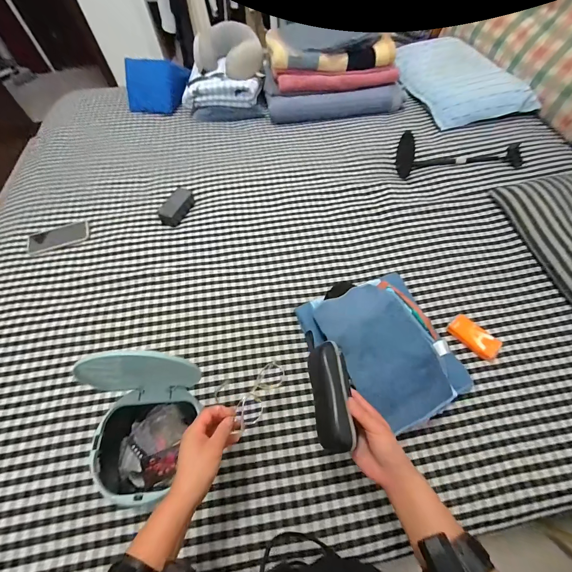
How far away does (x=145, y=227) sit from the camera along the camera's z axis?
852 millimetres

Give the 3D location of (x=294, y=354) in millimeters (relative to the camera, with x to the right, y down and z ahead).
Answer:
(22, 167, 664)

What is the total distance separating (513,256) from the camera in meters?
0.801

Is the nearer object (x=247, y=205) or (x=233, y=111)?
(x=247, y=205)

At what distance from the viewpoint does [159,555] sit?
1.023 ft

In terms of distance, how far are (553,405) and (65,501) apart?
1022 mm

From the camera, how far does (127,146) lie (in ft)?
3.537

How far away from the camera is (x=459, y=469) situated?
545mm

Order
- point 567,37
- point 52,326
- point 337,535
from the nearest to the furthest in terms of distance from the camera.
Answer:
point 337,535 → point 52,326 → point 567,37

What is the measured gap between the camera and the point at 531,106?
1.015 metres

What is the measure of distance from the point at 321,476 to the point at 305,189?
80.7 centimetres

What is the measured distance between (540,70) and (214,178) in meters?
1.333

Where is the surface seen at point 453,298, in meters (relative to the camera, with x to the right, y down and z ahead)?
(0.465, 0.034, 0.760)

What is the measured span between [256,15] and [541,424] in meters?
2.833

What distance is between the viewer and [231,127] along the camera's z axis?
1148 mm

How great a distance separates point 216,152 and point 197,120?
9.22 inches

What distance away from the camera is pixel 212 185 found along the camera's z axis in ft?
3.126

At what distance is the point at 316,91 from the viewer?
1.136 m

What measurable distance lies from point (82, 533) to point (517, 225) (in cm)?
128.9

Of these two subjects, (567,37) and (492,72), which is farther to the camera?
(492,72)

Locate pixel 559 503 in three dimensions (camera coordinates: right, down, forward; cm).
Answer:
(52.6, 41.8, 52.7)

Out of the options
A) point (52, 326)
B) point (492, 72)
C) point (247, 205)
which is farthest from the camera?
point (492, 72)

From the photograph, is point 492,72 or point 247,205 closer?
point 247,205
